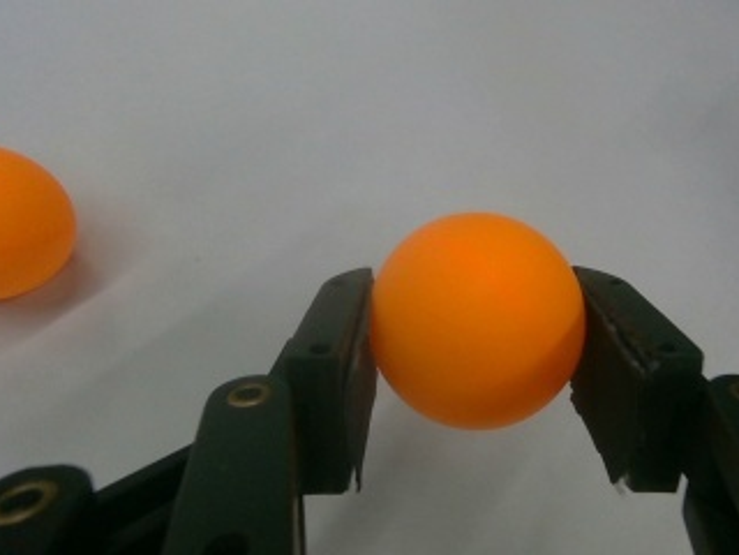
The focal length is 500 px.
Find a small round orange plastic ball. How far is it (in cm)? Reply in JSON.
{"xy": [479, 306], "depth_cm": 7.3}
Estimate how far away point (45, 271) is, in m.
0.130
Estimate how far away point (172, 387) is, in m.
0.138
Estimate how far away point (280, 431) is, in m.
0.061
